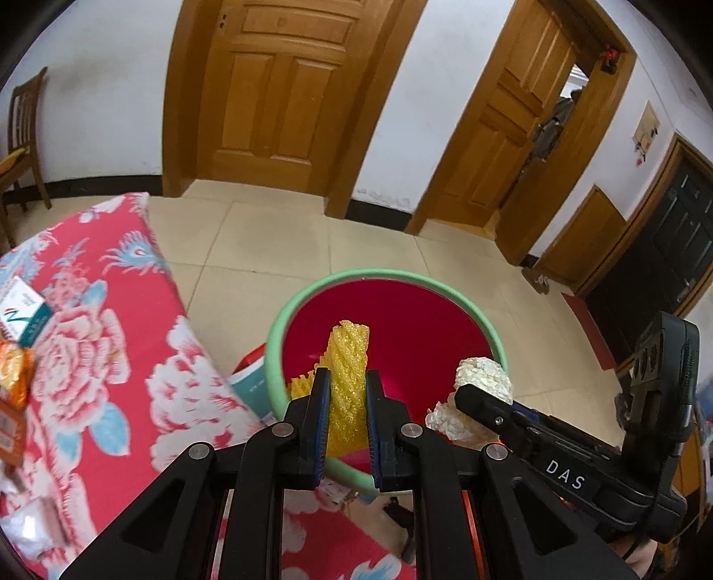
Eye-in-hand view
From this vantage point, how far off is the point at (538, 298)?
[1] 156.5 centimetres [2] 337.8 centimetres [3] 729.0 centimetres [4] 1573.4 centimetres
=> [1]
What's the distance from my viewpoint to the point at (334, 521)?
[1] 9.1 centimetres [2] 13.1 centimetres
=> [2]
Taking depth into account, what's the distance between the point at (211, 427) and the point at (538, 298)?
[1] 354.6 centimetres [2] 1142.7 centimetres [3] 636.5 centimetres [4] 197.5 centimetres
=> [4]
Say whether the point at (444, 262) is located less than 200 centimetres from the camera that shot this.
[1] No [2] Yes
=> [2]
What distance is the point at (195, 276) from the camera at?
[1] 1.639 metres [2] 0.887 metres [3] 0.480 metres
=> [2]
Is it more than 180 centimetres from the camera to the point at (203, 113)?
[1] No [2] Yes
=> [1]
